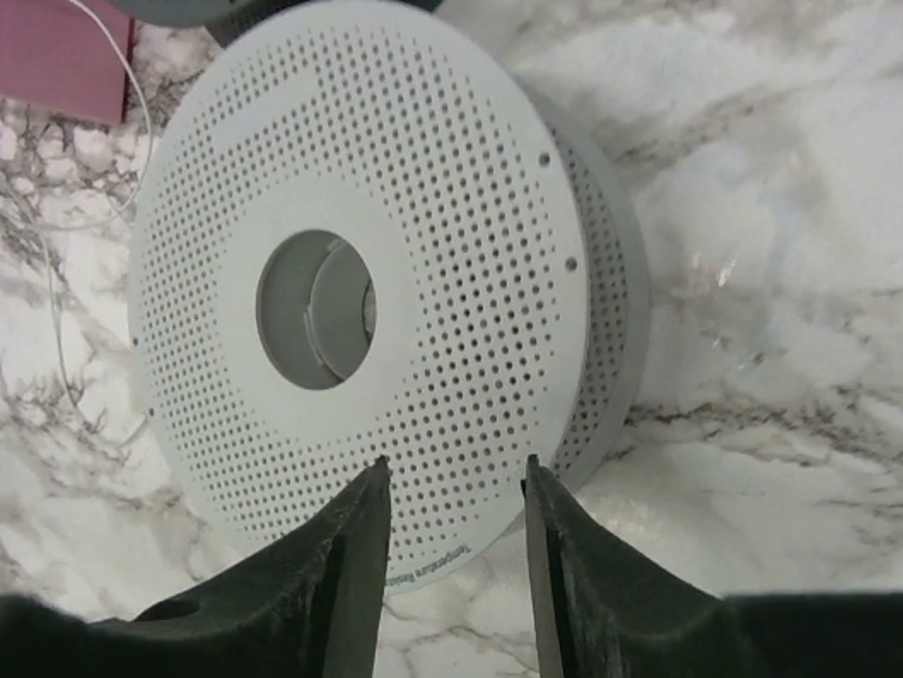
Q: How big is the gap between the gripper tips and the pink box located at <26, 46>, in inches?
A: 12.8 in
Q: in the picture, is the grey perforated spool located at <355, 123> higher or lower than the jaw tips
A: Higher
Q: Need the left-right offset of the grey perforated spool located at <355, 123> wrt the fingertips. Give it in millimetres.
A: Left: 34 mm
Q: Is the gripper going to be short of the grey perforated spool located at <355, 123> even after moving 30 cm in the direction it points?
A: No
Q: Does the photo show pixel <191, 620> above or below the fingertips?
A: Below
